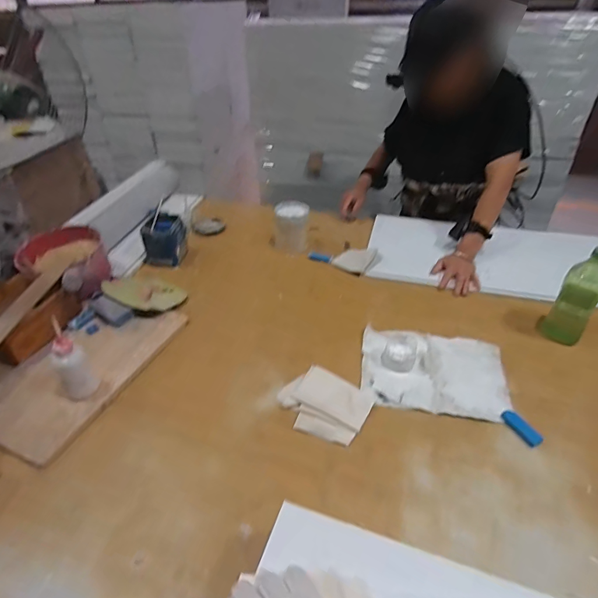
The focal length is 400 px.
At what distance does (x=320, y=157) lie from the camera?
67.15 inches

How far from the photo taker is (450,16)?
0.97 m

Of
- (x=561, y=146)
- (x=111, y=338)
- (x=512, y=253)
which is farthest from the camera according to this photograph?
(x=561, y=146)

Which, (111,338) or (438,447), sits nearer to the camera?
(438,447)

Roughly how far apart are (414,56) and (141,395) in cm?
108.2

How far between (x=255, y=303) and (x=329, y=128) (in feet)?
3.80

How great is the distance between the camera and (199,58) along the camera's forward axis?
1.98 m

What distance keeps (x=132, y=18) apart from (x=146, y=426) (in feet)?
6.15

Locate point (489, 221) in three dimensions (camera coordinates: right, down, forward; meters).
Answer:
(0.506, -0.206, 1.057)

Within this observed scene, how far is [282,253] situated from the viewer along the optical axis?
1168mm

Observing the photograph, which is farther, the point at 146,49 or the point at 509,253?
the point at 146,49

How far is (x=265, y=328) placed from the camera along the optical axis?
35.23 inches

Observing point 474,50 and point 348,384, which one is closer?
point 348,384

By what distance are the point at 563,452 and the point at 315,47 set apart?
1608 mm

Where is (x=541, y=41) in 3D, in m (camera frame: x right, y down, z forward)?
(0.874, -0.929, 1.431)

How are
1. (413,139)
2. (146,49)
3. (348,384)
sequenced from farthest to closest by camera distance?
(146,49), (413,139), (348,384)

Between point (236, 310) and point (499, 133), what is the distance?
33.14 inches

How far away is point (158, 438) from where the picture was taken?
685 mm

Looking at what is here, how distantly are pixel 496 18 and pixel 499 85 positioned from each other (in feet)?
0.48

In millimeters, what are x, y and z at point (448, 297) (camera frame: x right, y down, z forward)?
(370, -4, 982)

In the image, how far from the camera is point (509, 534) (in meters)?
0.55

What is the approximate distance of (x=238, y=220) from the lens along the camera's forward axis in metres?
1.35

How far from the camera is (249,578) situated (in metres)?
0.40
